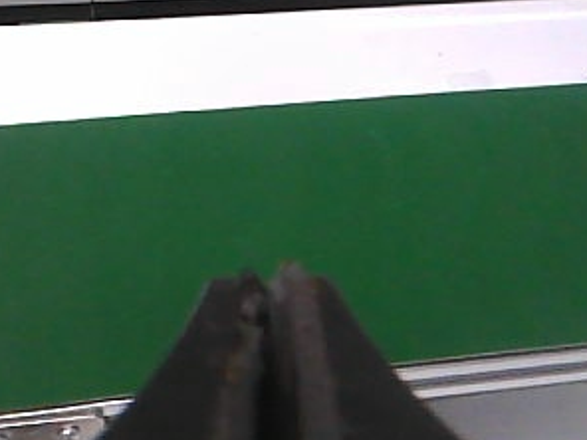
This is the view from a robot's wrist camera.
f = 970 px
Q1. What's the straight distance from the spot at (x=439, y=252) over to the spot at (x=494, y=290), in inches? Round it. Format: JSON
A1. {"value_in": 1}

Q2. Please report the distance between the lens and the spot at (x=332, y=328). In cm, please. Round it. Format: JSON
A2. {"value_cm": 10}

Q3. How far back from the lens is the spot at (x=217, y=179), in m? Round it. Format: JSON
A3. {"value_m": 0.42}

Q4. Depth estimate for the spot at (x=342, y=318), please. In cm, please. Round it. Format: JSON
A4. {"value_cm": 10}

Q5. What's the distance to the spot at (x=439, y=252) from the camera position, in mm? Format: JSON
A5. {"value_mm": 398}

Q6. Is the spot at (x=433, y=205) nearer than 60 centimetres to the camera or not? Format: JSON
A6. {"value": true}

